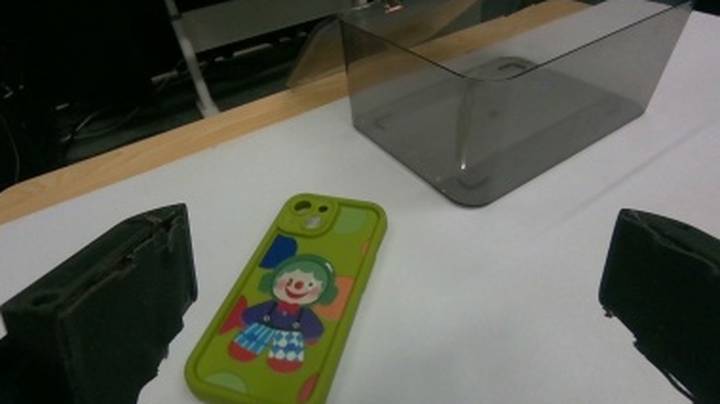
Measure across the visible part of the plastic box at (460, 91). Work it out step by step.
Real span ≈ 25.1 cm
Endpoints: (350, 91), (652, 91)
Span in the image = 652 − 350 = 302 px
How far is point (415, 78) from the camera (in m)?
0.268
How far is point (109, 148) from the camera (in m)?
1.498
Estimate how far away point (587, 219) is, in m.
0.277
